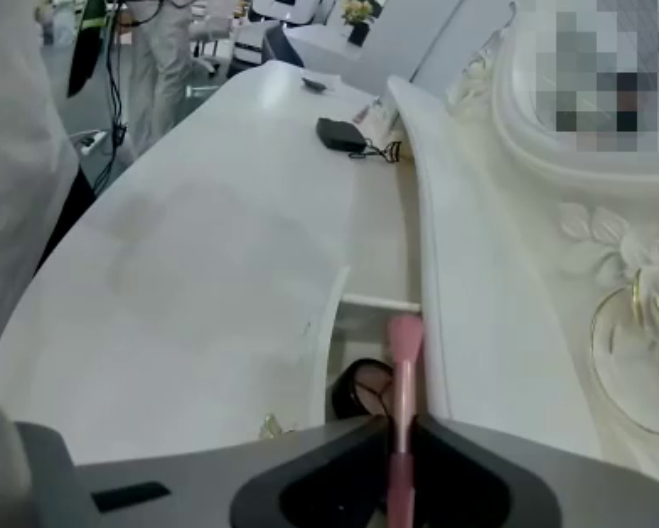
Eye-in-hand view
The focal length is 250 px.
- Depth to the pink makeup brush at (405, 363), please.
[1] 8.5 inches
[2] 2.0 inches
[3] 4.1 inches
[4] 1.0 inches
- 3
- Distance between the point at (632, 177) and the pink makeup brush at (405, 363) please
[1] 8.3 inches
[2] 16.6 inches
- 1
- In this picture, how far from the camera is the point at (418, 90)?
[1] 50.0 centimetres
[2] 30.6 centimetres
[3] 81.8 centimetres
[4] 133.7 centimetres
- 1
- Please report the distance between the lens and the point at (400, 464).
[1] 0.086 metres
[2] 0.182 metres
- 1
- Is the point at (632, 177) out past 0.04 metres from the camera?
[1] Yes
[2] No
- 1
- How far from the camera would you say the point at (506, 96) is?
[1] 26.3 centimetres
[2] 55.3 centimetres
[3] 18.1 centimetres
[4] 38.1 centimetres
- 1
